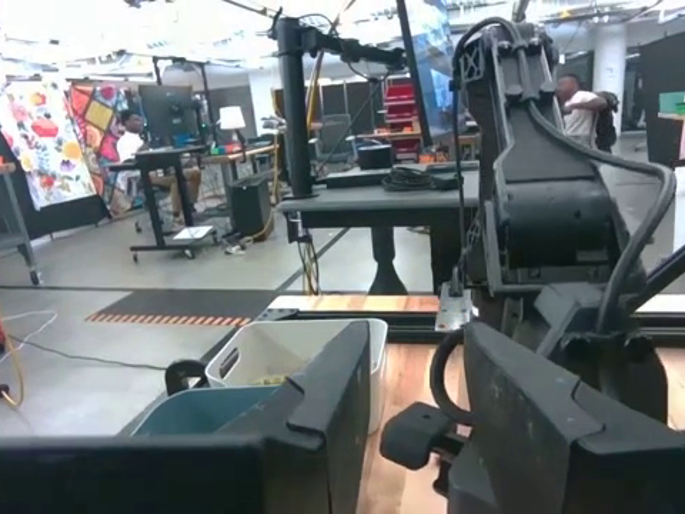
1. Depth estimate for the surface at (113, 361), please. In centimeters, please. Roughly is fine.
255 cm
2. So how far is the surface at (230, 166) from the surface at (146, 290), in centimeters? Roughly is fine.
165 cm
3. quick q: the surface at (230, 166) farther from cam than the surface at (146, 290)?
yes
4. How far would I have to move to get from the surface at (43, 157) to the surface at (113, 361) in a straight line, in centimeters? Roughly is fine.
357 cm
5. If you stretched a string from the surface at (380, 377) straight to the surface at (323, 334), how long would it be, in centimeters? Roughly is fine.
13 cm
